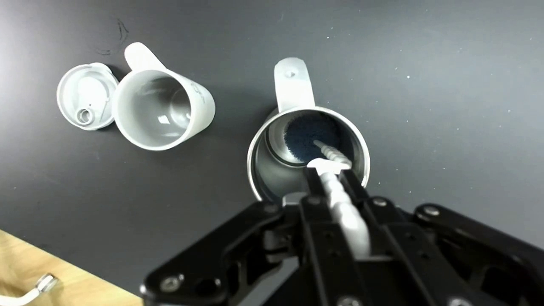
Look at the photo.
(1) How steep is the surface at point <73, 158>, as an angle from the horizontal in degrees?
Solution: 0°
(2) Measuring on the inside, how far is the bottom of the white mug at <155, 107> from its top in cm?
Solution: 12.2 centimeters
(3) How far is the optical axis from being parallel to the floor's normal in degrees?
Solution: 10°
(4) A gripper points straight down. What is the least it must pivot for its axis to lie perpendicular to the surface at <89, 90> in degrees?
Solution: 2°
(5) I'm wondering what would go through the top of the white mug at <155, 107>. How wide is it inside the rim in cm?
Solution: 7.7 centimeters
